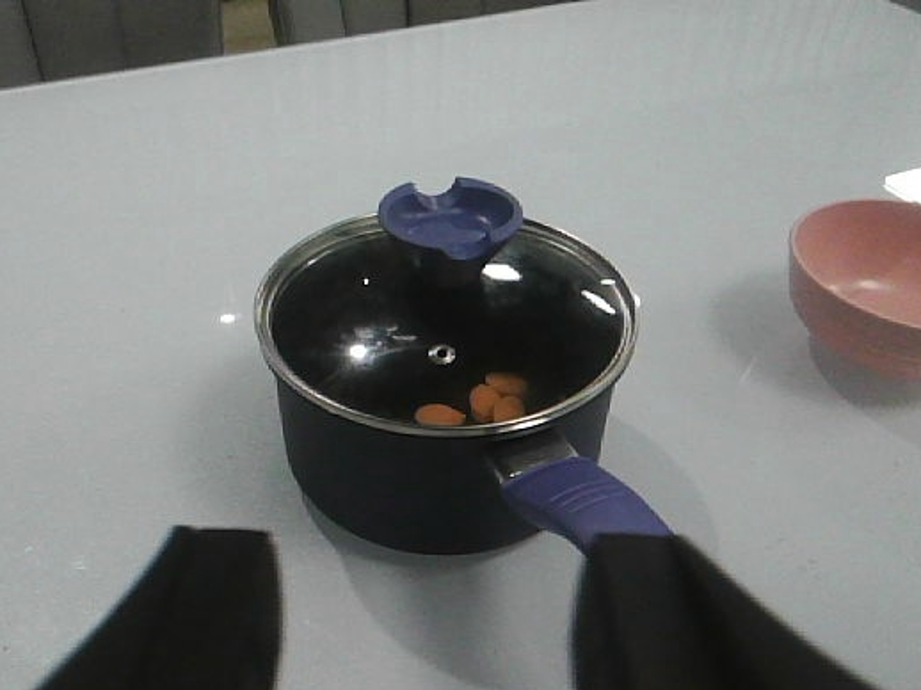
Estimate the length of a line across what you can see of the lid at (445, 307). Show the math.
True span ≈ 17.1 cm
Edge pixels: (256, 307), (633, 307)
Span in pixels = 633 - 256 = 377 px
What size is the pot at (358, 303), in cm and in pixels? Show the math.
True span ≈ 15.3 cm
Edge pixels: (277, 396), (631, 348)
Span in pixels = √((631 - 277)² + (396 - 348)²) = 357 px
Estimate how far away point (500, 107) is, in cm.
76.7
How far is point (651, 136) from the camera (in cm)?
72.4
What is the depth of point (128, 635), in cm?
8.8
